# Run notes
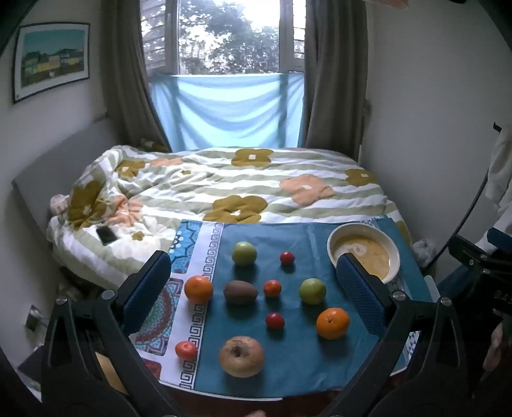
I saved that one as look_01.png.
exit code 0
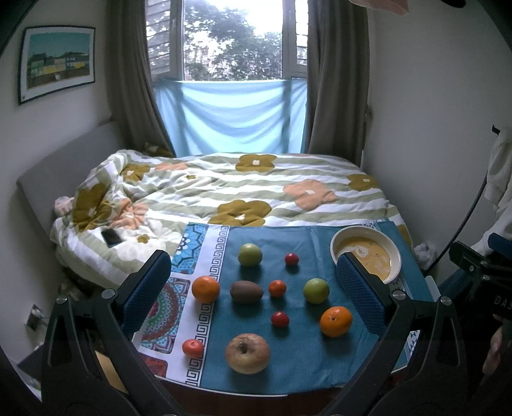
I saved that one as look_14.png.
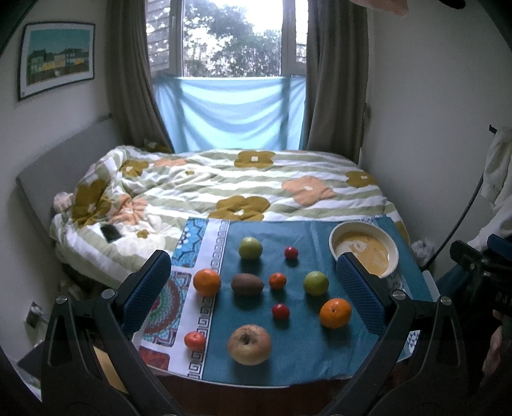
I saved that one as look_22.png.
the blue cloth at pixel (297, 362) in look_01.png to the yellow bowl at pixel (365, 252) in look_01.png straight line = 12.6 in.
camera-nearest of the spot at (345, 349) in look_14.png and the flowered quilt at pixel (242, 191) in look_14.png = The spot at (345, 349) in look_14.png.
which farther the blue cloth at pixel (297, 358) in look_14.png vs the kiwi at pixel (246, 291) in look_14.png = The kiwi.
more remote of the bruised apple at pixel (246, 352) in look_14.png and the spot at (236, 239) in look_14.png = The spot at (236, 239) in look_14.png.
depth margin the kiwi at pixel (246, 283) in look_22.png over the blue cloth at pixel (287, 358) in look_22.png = 4.3 in.
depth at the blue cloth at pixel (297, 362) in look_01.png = 9.5 in.
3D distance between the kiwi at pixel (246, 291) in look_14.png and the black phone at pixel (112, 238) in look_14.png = 29.9 in.
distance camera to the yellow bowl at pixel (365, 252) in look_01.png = 17.1 in.
